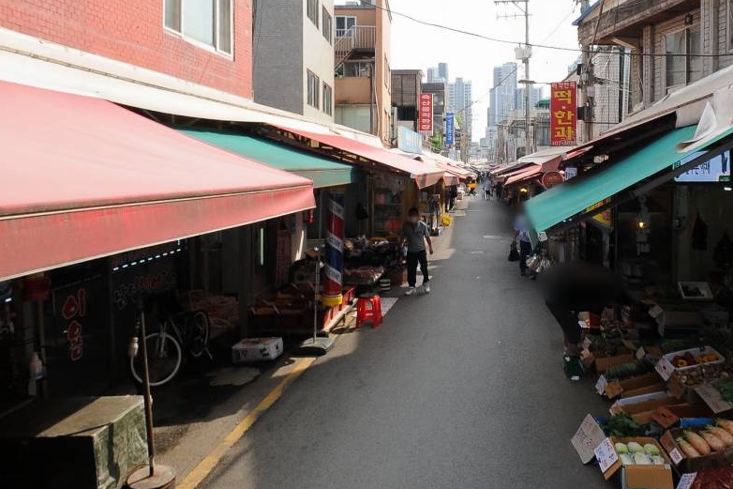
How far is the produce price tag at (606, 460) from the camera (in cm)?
546.1
